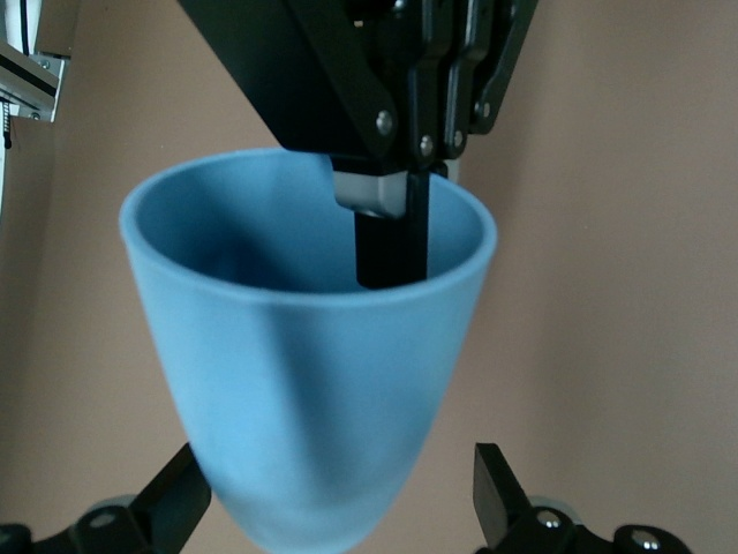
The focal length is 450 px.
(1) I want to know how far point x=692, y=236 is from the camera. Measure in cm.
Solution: 46.2 cm
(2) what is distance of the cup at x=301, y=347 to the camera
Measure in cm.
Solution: 10.1 cm
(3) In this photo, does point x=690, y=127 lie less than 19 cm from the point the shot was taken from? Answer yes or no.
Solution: no
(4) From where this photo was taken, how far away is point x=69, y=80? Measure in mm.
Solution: 486 mm
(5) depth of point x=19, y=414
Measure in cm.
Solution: 48.0 cm
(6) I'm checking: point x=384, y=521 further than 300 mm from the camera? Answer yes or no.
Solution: yes
